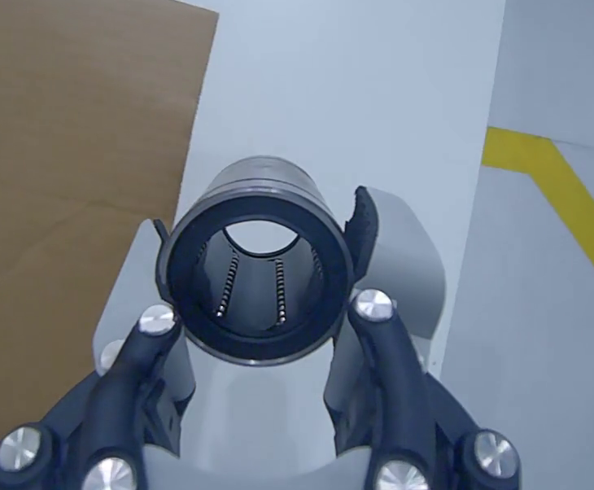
Which is the more distant of the spot at (11, 51) and the spot at (408, 198)? Answer in a sentence. The spot at (408, 198) is deeper.
Tell me the distance from the viewpoint to the spot at (172, 18). Tell me briefly. Looks like 171 mm.
What's the distance from my viewpoint to the spot at (89, 353)? Tell me briefly. Looks like 174 mm.
Could you estimate how far the spot at (345, 278) is from the camera? Answer in a sentence. It's roughly 100 mm from the lens.
Camera distance of the spot at (174, 141)? Tell me briefly. Somewhere near 170 mm.
From where this photo was taken, how far away is the spot at (469, 463)? Answer in a sentence. I'd estimate 72 mm.
what is distance between the spot at (408, 198) and the spot at (345, 278)
Answer in a sentence. It comes to 258 mm.
